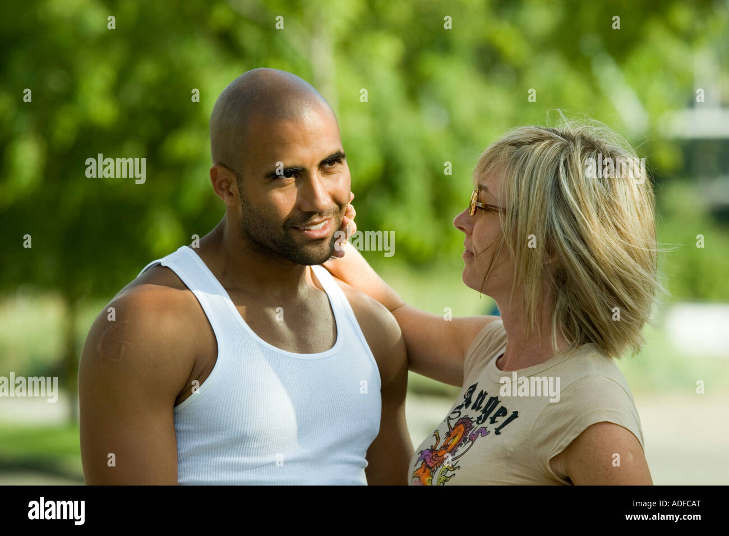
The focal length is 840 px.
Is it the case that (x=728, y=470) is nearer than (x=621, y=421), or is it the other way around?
(x=621, y=421)

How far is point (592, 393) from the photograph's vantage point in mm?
2295

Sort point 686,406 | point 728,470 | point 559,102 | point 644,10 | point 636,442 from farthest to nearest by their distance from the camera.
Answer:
point 686,406
point 728,470
point 559,102
point 644,10
point 636,442

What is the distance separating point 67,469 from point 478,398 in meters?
7.48

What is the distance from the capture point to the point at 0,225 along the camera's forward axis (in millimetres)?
7859

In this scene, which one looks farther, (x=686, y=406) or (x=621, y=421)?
(x=686, y=406)

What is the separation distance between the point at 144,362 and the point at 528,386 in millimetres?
1122

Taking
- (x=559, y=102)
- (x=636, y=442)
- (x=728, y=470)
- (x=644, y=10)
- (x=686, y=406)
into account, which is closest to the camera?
(x=636, y=442)

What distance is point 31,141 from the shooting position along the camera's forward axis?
22.8 ft

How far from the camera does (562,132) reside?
2.68 metres

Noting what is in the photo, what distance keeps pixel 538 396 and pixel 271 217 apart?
3.11 ft

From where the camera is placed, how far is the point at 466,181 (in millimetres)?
6715

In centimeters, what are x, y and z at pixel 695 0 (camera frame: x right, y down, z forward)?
(223, -180, 564)

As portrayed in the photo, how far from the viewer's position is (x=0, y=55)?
717 centimetres

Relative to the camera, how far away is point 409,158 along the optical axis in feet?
21.5

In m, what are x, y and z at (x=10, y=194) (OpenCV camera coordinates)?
(-3.05, -0.63, 7.21)

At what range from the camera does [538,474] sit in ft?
7.73

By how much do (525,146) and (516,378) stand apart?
0.72 meters

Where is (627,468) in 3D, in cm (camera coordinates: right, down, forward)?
(68, 52, 216)

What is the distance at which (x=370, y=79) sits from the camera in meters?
6.64

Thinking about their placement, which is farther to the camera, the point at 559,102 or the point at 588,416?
the point at 559,102

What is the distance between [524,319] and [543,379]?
265 mm

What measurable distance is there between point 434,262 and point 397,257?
97 cm
